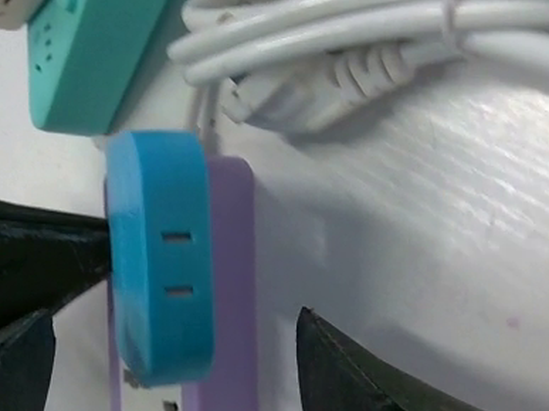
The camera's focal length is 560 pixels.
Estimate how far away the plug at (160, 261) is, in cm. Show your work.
Real size ≈ 6.1 cm
Edges: (153, 132), (167, 385)
Size in the image = sqrt((167 - 153)^2 + (385 - 132)^2) = 253 px
Depth = focal length * real size / size in the image = 560 * 6.1 / 253 = 13.5 cm
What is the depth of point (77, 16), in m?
0.20
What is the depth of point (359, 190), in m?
0.17
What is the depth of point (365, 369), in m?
0.10
